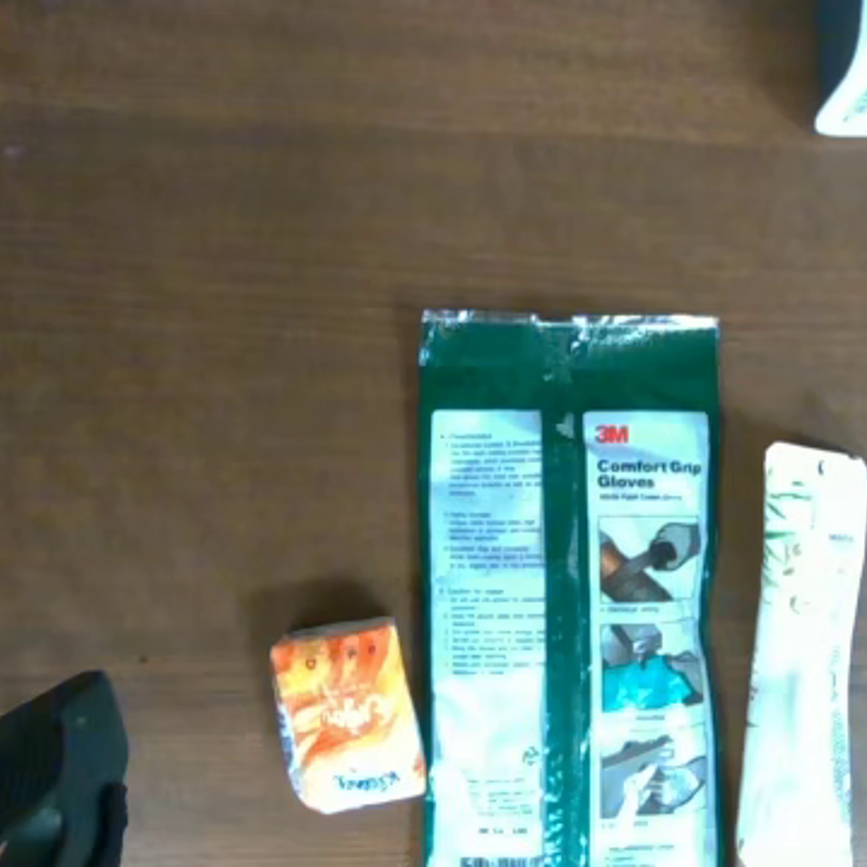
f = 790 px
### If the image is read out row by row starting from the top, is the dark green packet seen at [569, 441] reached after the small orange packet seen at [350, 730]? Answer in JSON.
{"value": "no"}

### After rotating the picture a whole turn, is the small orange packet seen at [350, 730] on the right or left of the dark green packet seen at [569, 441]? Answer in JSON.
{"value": "left"}

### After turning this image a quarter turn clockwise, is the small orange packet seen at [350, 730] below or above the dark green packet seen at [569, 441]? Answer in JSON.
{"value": "above"}

